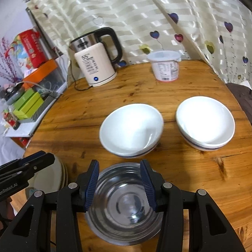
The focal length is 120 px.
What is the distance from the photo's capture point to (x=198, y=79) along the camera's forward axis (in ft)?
1.124

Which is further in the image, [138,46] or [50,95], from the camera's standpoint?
[50,95]

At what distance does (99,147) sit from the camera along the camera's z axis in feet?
0.882

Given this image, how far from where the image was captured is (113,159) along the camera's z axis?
0.780ft

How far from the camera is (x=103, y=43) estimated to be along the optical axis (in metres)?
0.403

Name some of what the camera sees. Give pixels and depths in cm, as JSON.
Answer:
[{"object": "steel bowl", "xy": [124, 205], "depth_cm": 16.5}]

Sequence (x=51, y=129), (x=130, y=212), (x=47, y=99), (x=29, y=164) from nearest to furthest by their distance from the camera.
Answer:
1. (x=29, y=164)
2. (x=130, y=212)
3. (x=51, y=129)
4. (x=47, y=99)

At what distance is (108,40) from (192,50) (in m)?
0.423

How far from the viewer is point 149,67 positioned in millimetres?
488

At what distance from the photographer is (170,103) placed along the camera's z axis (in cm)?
29.8

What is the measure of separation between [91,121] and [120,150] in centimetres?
18.8

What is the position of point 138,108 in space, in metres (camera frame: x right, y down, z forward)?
(0.024, -0.034, 0.230)

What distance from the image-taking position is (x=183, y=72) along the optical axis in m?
0.394

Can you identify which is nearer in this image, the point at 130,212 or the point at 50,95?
the point at 130,212

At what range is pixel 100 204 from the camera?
0.529 feet

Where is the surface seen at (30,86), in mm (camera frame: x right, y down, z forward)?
(-586, -261, 535)

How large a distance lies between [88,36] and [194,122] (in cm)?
46.4

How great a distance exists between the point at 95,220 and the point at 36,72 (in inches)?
30.28
